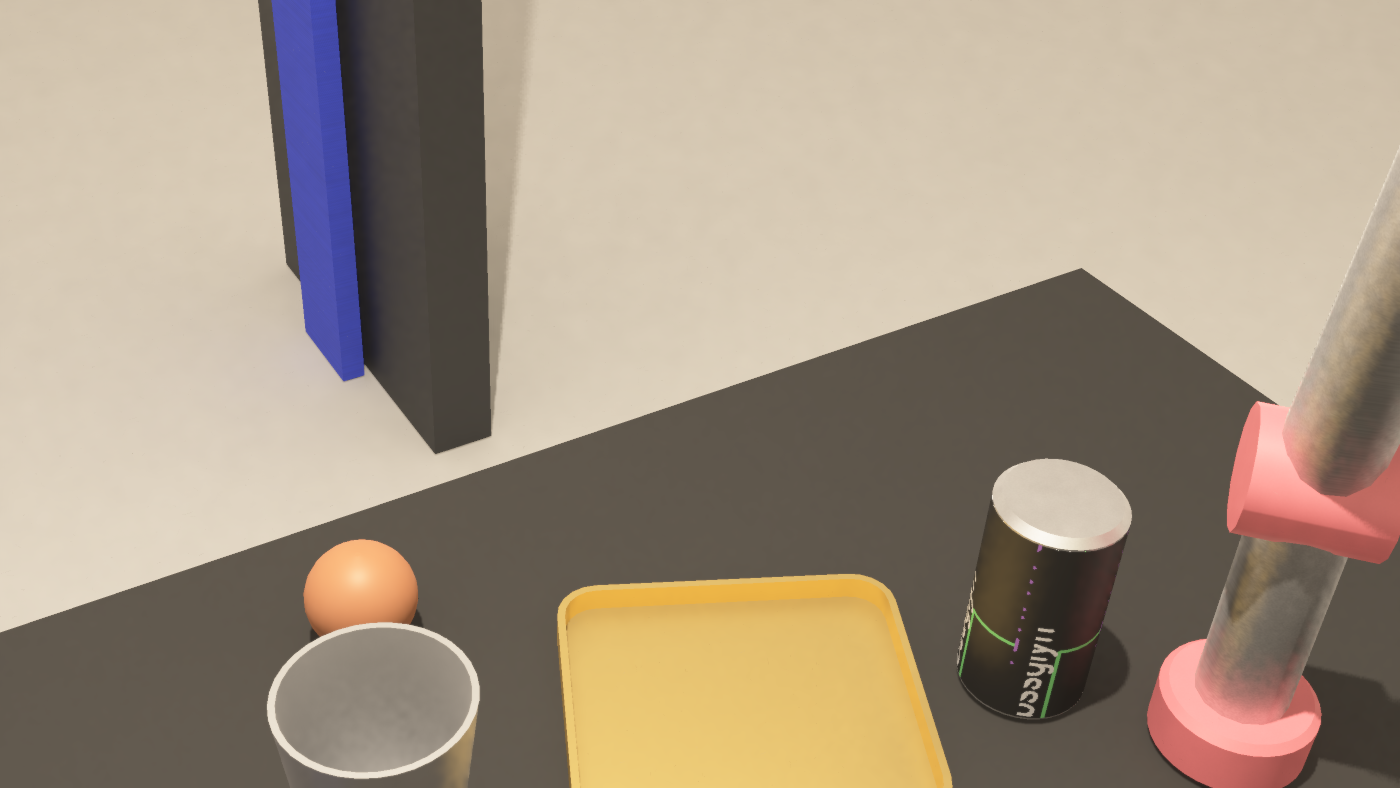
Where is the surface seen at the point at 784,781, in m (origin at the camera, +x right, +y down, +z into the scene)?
(0.040, 0.185, 0.789)

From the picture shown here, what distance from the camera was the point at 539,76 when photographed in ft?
10.989

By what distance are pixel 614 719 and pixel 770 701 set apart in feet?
0.260

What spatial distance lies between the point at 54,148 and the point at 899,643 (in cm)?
256.4

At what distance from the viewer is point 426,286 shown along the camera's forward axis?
2192mm

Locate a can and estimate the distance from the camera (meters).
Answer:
(1041, 587), 0.777 meters

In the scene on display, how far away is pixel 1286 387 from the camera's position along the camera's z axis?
2.624 meters

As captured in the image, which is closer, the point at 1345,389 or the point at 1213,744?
the point at 1345,389

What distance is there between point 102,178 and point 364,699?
8.011 feet

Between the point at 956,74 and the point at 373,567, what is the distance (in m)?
2.847

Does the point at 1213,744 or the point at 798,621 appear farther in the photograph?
the point at 798,621

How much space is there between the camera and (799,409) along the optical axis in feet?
3.382

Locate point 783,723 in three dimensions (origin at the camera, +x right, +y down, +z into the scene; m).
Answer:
(0.041, 0.163, 0.818)

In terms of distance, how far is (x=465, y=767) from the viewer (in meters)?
0.682

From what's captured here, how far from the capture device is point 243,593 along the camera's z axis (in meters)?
0.873

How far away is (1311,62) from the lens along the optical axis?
3622 mm

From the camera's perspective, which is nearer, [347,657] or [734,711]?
[347,657]

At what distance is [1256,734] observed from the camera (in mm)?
788
